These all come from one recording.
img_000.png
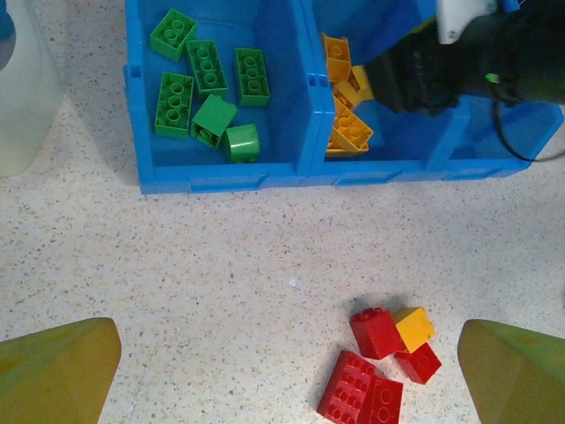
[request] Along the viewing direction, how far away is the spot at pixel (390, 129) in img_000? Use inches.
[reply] Depth: 16.9 inches.
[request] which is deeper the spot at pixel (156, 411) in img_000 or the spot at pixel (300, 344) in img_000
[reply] The spot at pixel (300, 344) in img_000 lies farther out.
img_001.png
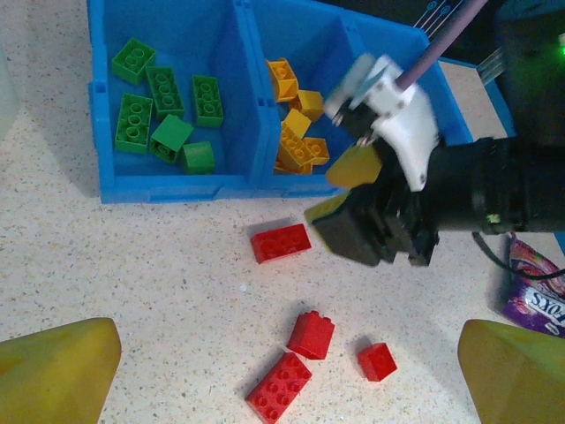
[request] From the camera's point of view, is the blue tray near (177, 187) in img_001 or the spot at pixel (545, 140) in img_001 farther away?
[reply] The blue tray near (177, 187) in img_001 is the more distant one.
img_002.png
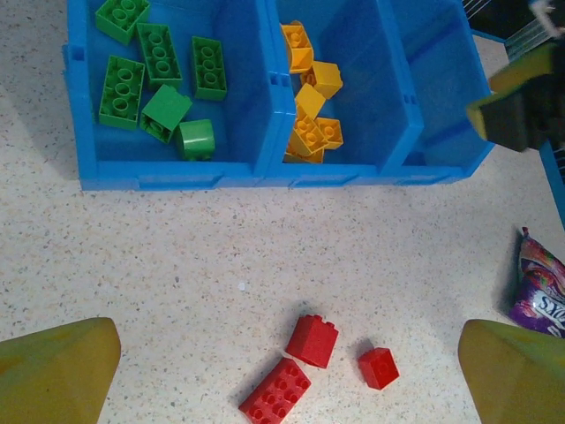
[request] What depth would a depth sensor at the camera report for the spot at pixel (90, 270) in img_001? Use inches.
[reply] Approximately 12.7 inches.
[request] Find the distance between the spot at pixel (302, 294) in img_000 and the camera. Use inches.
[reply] About 14.0 inches from the camera.
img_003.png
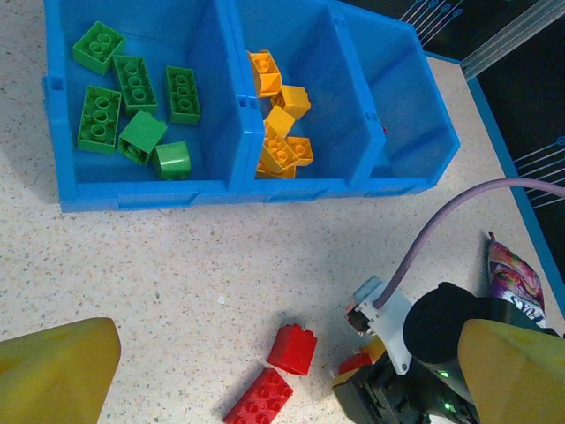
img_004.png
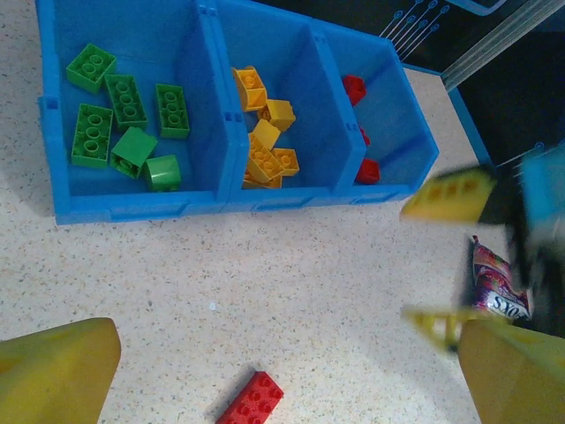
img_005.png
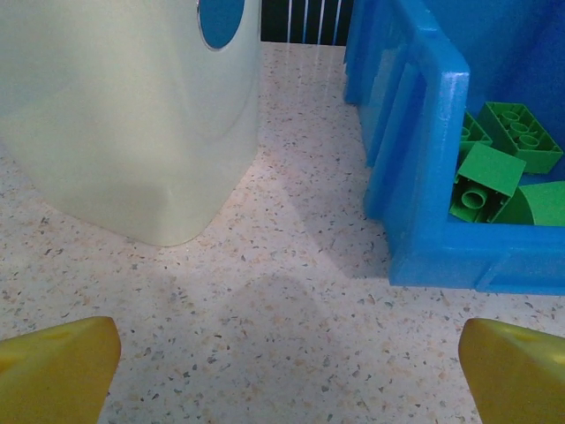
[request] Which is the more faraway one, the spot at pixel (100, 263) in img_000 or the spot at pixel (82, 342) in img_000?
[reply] The spot at pixel (100, 263) in img_000 is farther.
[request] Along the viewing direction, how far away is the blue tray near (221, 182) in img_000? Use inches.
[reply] It's 12.5 inches away.
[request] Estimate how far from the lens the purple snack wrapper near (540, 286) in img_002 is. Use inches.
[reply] The depth is 19.4 inches.
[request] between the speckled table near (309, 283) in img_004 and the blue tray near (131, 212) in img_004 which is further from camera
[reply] The more distant is the speckled table.
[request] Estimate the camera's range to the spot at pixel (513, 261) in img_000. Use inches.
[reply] I'd say 17.9 inches.
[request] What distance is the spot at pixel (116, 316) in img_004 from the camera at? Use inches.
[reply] It's roughly 12.6 inches from the lens.
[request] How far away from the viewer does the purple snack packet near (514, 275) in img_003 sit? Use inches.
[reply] The camera is 21.1 inches from the purple snack packet near (514, 275) in img_003.
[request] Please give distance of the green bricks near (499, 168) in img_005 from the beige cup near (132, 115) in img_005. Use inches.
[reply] My estimate is 7.9 inches.
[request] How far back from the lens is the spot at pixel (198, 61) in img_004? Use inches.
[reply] About 14.7 inches.
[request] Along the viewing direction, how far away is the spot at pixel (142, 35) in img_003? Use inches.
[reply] 15.9 inches or so.
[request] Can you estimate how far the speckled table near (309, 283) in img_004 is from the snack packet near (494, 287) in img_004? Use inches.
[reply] Roughly 12.7 inches in a straight line.
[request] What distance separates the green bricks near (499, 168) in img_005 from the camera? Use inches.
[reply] 8.0 inches or so.
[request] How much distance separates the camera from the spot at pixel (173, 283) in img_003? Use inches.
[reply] It's 13.3 inches away.
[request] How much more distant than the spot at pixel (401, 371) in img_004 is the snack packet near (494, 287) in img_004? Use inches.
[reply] Just about 3.7 inches.
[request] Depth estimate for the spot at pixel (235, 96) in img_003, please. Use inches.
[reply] Depth: 12.1 inches.
